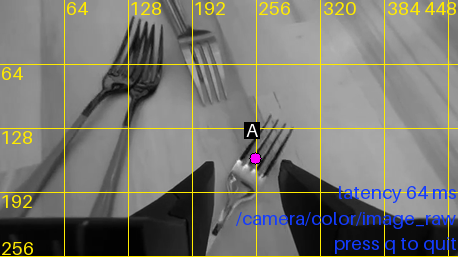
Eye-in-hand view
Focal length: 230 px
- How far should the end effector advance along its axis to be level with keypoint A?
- Around 1.5 inches
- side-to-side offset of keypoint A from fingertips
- Right 0.3 inches
